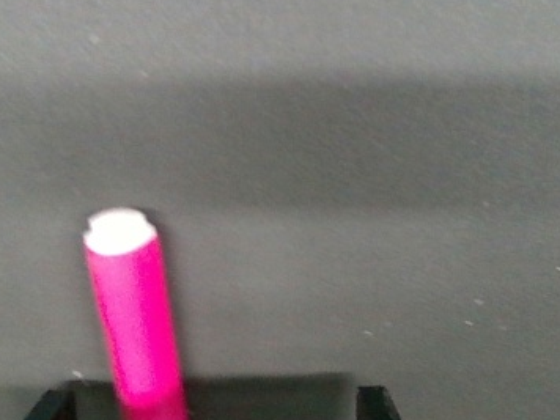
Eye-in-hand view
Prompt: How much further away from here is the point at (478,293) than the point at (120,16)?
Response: 2.8 cm

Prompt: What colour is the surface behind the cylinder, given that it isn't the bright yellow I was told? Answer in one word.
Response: Grey

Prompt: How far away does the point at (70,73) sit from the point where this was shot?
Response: 12.6 cm

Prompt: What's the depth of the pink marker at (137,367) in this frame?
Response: 13.8 cm

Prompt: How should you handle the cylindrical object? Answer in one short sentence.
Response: Grip it gently around its sides and lift it slowly so it doesn't slip or roll.

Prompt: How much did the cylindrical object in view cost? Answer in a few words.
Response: I can't tell from the photo.

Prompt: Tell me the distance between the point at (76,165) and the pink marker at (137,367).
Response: 4.7 cm

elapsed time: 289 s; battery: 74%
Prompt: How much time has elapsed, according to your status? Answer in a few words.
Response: 289 seconds

